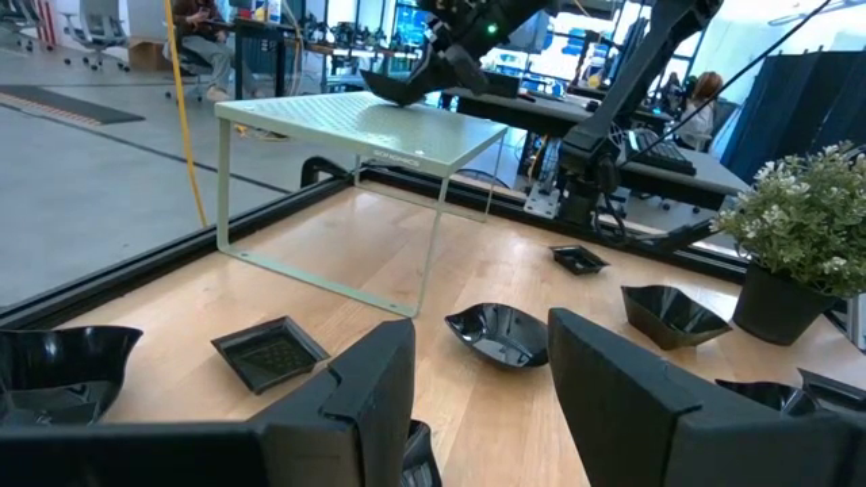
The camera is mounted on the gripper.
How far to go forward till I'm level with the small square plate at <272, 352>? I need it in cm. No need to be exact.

About 18 cm.

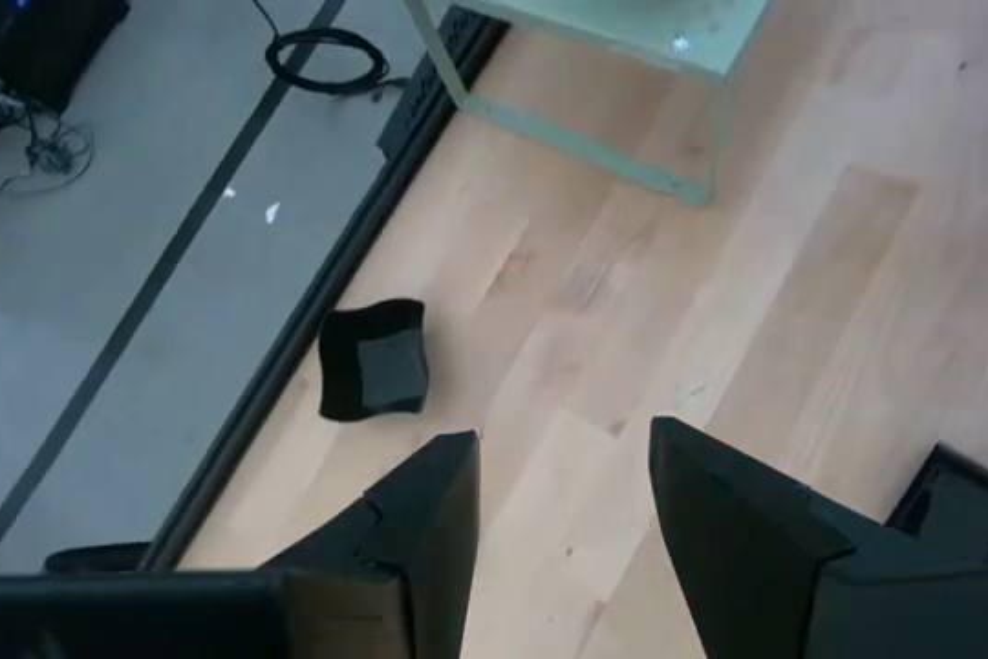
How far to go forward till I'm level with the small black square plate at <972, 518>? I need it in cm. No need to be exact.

About 19 cm.

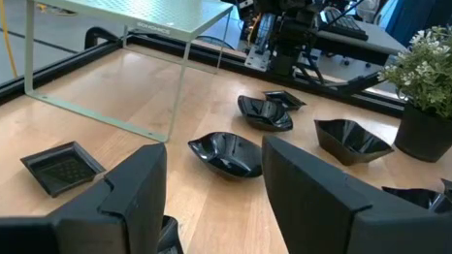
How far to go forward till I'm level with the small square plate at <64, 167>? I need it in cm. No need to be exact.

About 18 cm.

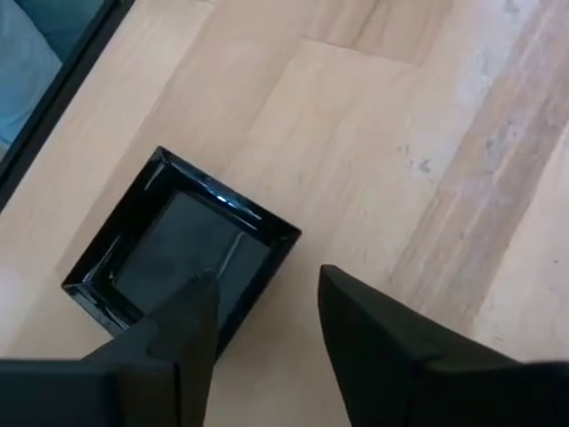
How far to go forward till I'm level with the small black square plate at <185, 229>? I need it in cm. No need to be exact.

About 4 cm.

